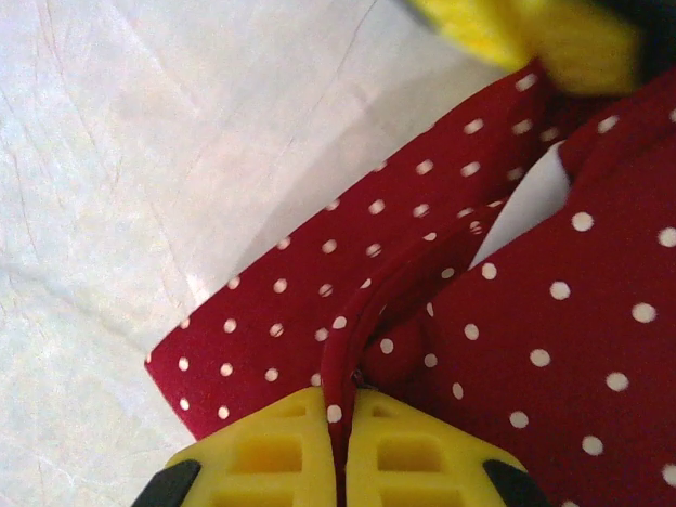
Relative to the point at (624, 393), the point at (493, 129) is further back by 25 millimeters.
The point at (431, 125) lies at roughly 119 millimeters from the camera.
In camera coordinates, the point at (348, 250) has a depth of 121 millimeters.
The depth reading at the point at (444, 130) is 117 millimeters.
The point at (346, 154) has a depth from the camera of 137 millimeters.
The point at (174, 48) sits 154 millimeters from the camera.
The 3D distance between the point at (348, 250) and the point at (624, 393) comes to 72 millimeters.
